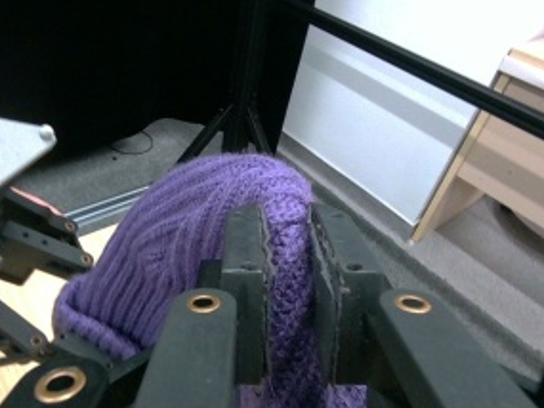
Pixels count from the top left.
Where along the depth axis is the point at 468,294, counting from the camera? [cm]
141.3 cm
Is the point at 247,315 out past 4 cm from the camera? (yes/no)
Yes
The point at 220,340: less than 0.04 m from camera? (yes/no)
No
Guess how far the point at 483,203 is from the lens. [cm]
183.6 cm
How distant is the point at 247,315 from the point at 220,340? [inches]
0.7 in
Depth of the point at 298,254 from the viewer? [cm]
9.8 cm
